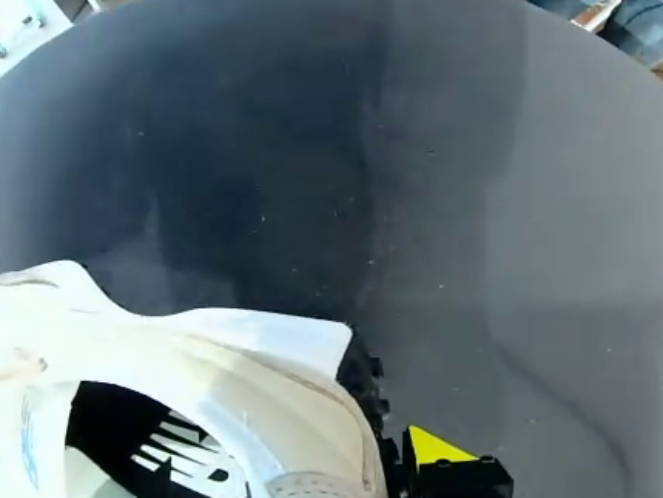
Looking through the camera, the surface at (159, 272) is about 16.5 cm away.
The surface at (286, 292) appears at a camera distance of 16.5 cm.
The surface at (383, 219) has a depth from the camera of 17.1 cm.
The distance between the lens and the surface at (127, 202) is 17.0 cm.
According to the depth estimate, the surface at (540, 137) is 18.3 cm from the camera.
